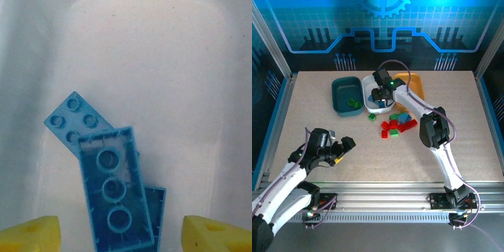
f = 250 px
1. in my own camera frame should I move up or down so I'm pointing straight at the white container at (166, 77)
up
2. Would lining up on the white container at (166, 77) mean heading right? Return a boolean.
true
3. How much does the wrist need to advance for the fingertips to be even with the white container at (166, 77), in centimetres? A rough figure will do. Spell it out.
twelve centimetres
